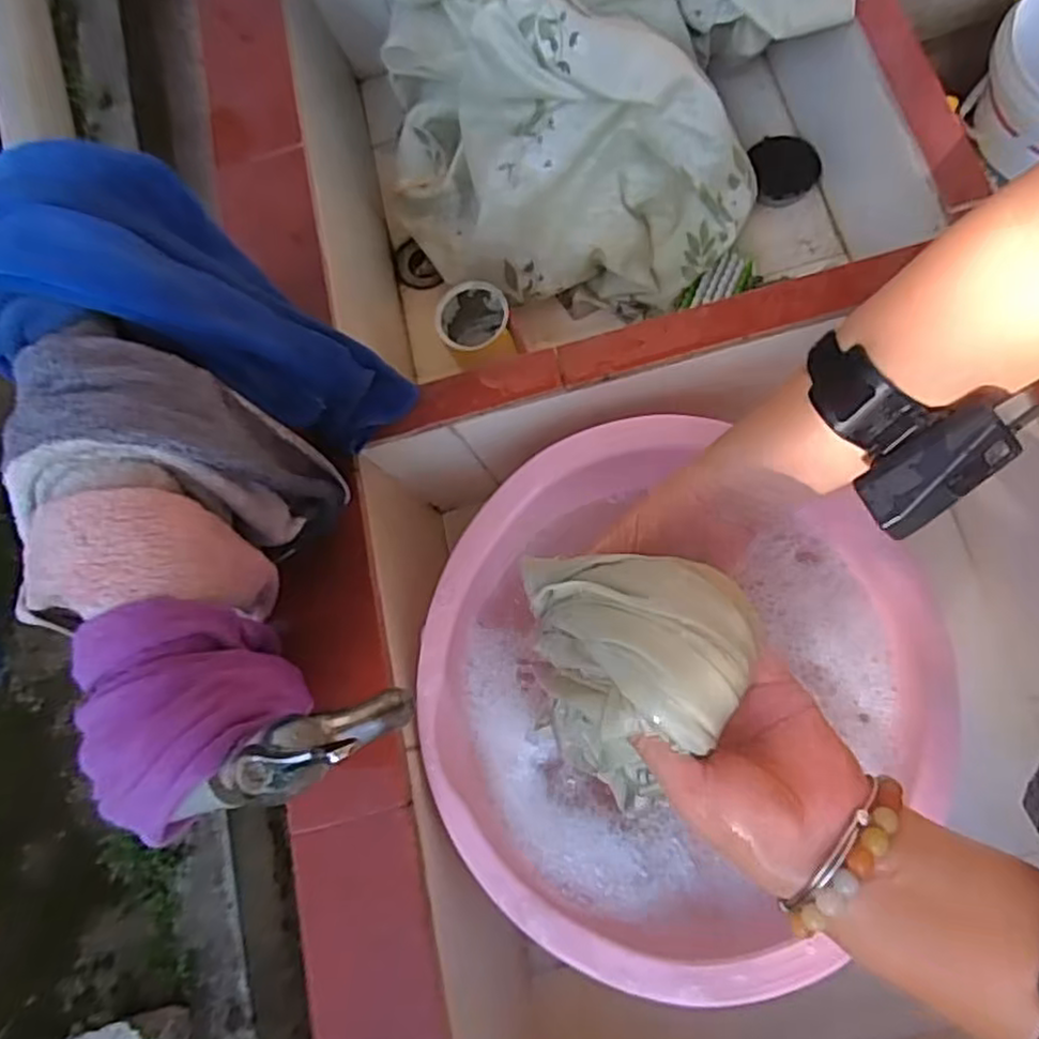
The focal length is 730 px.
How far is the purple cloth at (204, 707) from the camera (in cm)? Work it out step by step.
Opposite edges: (159, 599), (159, 848)
True size ~ 11.7 cm
Apparent size = 848 - 599 = 249 px
Distance = focal length * true size / apparent size = 730 * 11.7 / 249 = 34.3 cm
